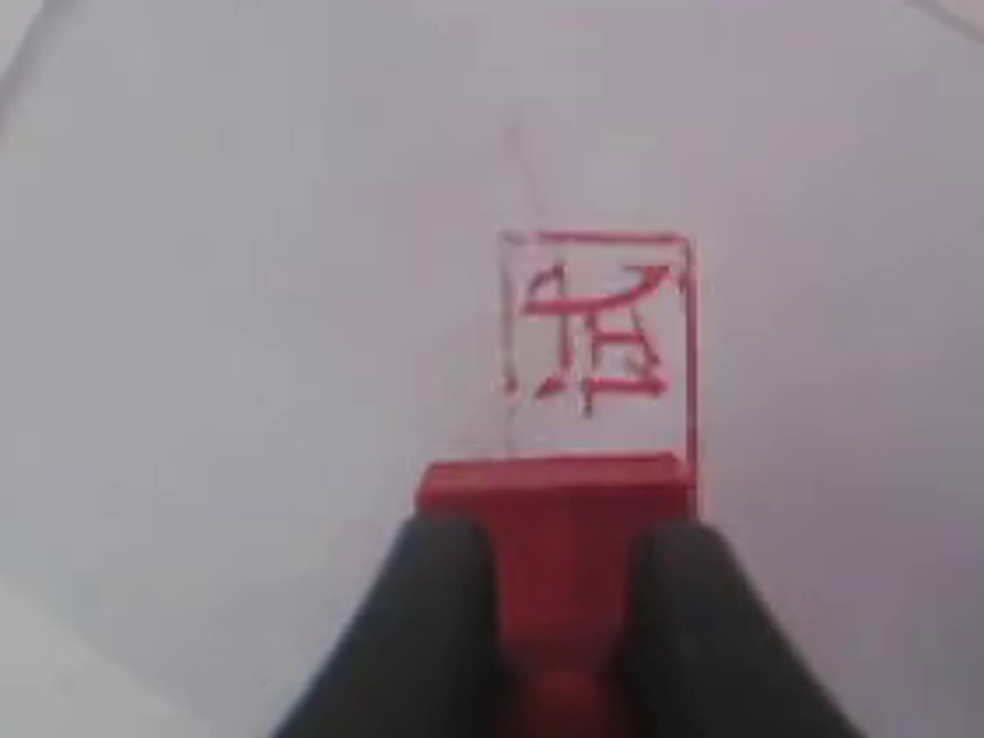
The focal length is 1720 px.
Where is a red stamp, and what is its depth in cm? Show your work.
Location: (597, 306)
Edges: (502, 348), (695, 348)
Size in pixels = 695 - 502 = 193 px
True size ≈ 1.9 cm
Distance from the camera = focal length * true size / size in pixels = 1720 * 1.9 / 193 = 16.9 cm
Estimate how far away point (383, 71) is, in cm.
16.7
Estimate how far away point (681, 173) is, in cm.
16.0
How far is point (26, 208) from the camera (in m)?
0.18
